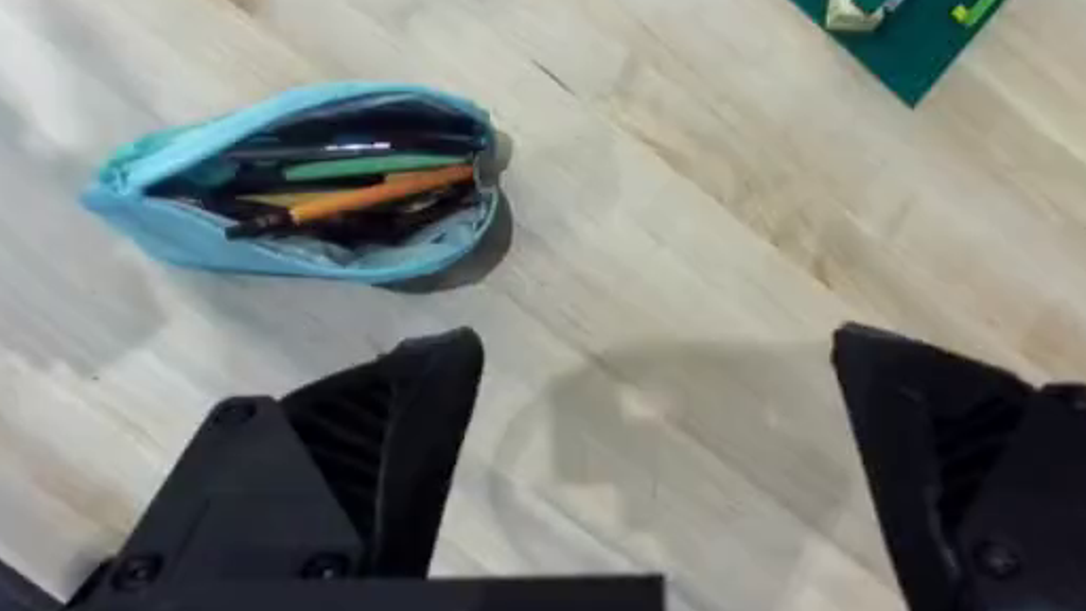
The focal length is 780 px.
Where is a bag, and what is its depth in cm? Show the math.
Location: (172, 228)
Endpoints: (285, 275), (298, 90)
Size in the image = √((298 - 285)² + (275 - 90)²) = 185 px
Physical size ≈ 10.1 cm
Distance from the camera = focal length × physical size / size in the image = 780 × 10.1 / 185 = 42.6 cm
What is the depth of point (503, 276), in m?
0.509
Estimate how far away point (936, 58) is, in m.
0.537
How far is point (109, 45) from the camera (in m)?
0.495
